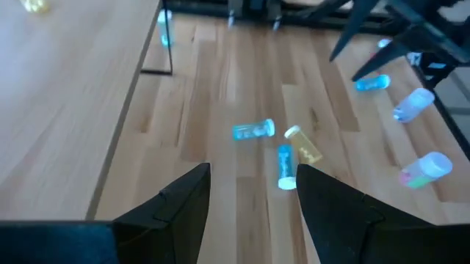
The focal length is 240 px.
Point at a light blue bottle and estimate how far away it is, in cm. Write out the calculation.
Pixel: (245, 131)
Edges: (233, 132), (274, 127)
Size in the image = sqrt((274 - 233)^2 + (132 - 127)^2) = 41 px
Actual size ≈ 6.4 cm
Distance from the camera = focal length * actual size / size in the image = 240 * 6.4 / 41 = 37.5 cm
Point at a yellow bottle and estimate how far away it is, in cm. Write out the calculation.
Pixel: (311, 156)
Edges: (288, 129), (314, 162)
Size in the image = sqrt((314 - 288)^2 + (162 - 129)^2) = 42 px
Actual size ≈ 6.3 cm
Distance from the camera = focal length * actual size / size in the image = 240 * 6.3 / 42 = 36.0 cm
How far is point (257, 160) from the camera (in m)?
0.361
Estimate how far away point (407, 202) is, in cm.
35.0
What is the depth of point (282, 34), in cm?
55.1
